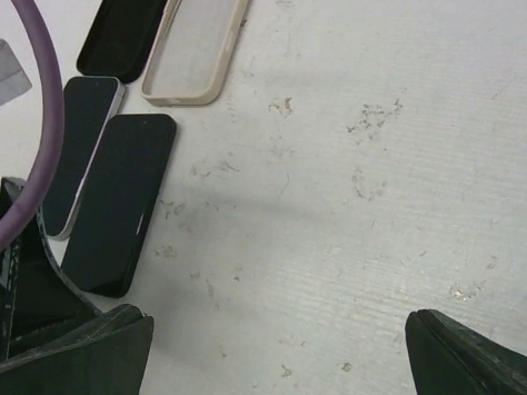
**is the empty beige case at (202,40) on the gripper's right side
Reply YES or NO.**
NO.

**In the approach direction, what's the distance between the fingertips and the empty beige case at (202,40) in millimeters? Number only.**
310

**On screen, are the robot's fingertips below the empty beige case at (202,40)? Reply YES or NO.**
YES.

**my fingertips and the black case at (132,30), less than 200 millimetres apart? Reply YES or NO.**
NO.

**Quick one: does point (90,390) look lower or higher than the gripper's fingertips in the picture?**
Lower.

